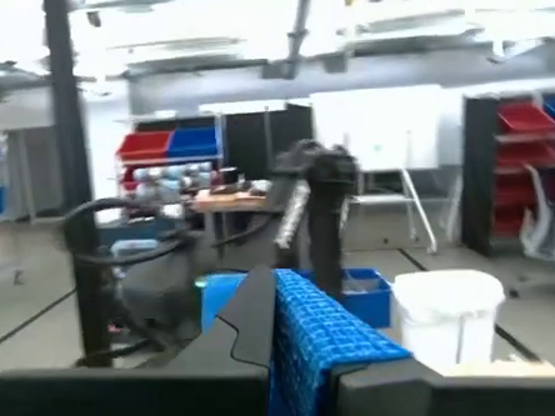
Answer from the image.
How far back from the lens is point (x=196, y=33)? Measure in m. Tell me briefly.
4.23 m or so.

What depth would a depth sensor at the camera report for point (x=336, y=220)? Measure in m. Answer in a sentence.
I'd say 0.56 m.

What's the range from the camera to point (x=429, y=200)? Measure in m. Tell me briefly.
Roughly 4.53 m.

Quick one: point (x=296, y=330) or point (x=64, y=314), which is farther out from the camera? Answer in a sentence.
Point (x=64, y=314) is further away.

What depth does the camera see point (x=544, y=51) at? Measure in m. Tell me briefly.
Depth: 4.78 m.

